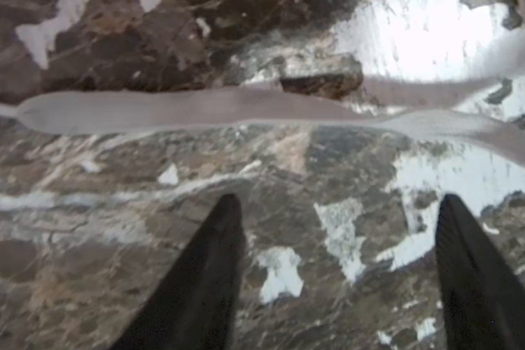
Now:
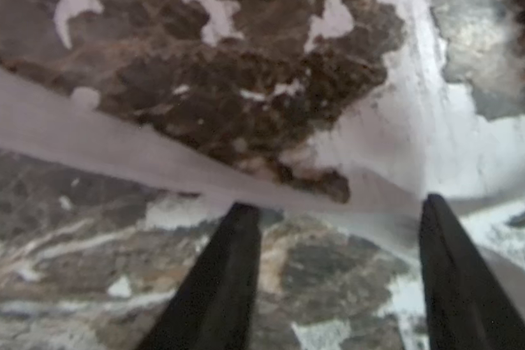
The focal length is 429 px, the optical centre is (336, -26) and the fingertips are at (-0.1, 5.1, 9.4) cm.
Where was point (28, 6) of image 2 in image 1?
out of view
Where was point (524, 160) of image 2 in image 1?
[498, 43]
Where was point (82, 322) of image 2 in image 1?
[134, 211]
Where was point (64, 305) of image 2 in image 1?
[119, 195]
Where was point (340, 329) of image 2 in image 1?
[354, 207]
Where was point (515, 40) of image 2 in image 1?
out of view
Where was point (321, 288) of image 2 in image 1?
[339, 167]
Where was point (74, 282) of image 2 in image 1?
[129, 171]
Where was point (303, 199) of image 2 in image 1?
[325, 84]
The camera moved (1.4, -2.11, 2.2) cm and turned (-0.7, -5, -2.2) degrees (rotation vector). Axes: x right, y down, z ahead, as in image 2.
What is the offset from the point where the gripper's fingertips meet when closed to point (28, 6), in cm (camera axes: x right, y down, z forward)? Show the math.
Same point in image 1: out of view, so can't triangulate
Estimated depth: about 7.8 cm
Right of the camera = (x - centre x) * depth / focal length = (28 - 336) * 7.8 / 429 = -5.6 cm
Down from the camera = (y - centre y) * depth / focal length = (6 - (-26)) * 7.8 / 429 = 0.6 cm
From the fingertips = (right, down, depth) - fingertips = (-5.6, 0.6, 7.8) - (-0.1, 5.1, 9.4) = (-5.5, -4.5, -1.6) cm
If I closed now, would that point be between the fingertips? no
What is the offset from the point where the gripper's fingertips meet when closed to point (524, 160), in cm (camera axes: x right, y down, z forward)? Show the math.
Same point in image 1: (498, 43)
Lens distortion: small
Corrected for the turn = (498, 43) rotated by (0.7, 5, 2.2) degrees = (539, 47)
Disparity in y = 47 - 160 = -113 px
Pixels from centre = 47 - (-26) = 73 px
Depth = (focal length * move down - pixels from centre * move ahead) / disparity = (429 * (-2.11) - 73 * 2.2) / (-113) = (-905.19 - 160.6) / (-113) = -1065.79 / (-113) = 9.4 cm
Right of the camera: about 4.2 cm
Down from the camera: about 3.9 cm
From the fingertips = (right, down, depth) - fingertips = (4.2, 3.9, 9.4) - (-0.1, 5.1, 9.4) = (4.3, -1.2, 0.0) cm
If I closed now, would that point be between the fingertips? maybe
